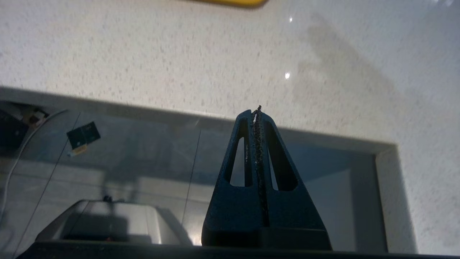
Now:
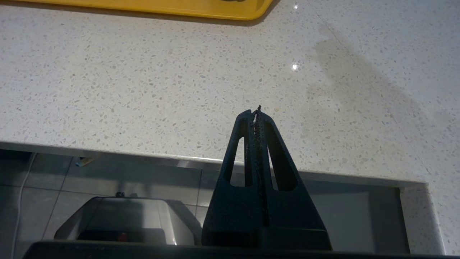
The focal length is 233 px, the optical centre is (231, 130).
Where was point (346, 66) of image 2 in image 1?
[333, 48]
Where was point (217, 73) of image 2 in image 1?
[220, 45]
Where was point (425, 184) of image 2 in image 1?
[395, 145]
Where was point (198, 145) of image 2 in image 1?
[202, 102]
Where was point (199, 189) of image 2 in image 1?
[190, 183]
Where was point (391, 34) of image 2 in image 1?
[372, 25]
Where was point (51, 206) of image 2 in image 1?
[39, 194]
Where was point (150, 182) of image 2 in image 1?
[141, 175]
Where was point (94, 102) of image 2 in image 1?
[110, 62]
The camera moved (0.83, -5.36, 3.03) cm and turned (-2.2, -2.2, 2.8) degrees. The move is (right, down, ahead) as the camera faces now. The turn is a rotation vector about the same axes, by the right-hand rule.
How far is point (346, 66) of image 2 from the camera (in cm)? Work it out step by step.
In image 1: (333, 48)
Lens distortion: small
With the camera's turn undone = (333, 48) rotated by (2.2, 2.2, -2.8) degrees = (341, 31)
Shift in y = 31 - 66 = -35 px
Pixels from centre = 31 - 130 = -99 px
Depth = (focal length * move down - pixels from centre * move ahead) / shift = (233 * (-5.36) - (-99) * 3.03) / (-35) = (-1248.88 - (-299.97)) / (-35) = -948.91 / (-35) = 27.1 cm
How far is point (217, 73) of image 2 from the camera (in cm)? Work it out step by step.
In image 1: (220, 45)
Lens distortion: small
With the camera's turn undone = (220, 45) rotated by (2.2, 2.2, -2.8) degrees = (224, 35)
Shift in y = 35 - 73 = -38 px
Pixels from centre = 35 - 130 = -95 px
Depth = (focal length * move down - pixels from centre * move ahead) / shift = (233 * (-5.36) - (-95) * 3.03) / (-38) = (-1248.88 - (-287.85)) / (-38) = -961.03 / (-38) = 25.3 cm
